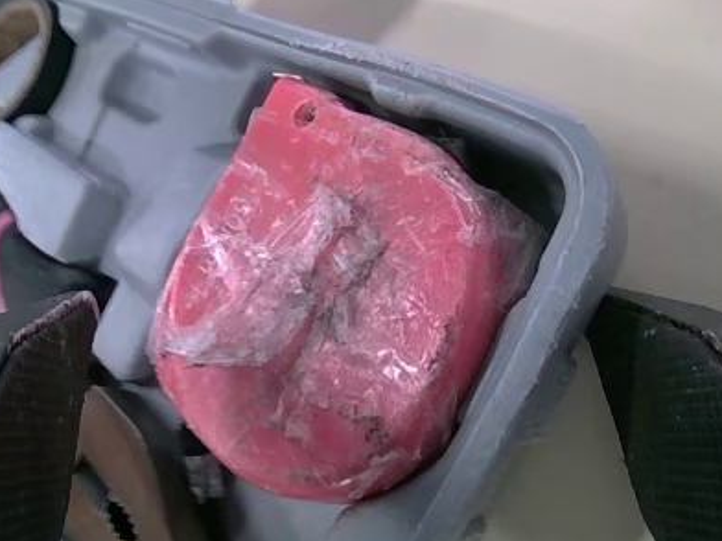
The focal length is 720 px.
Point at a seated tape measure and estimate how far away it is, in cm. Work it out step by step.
Location: (328, 291)
Edge pixels: (243, 479), (422, 137)
Size in the image = √((422 − 243)² + (479 − 137)²) = 386 px
Physical size ≈ 5.3 cm
Depth = focal length × physical size / size in the image = 720 × 5.3 / 386 = 9.9 cm
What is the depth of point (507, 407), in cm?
8.2
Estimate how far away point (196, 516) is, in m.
0.119
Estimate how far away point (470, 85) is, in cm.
9.2
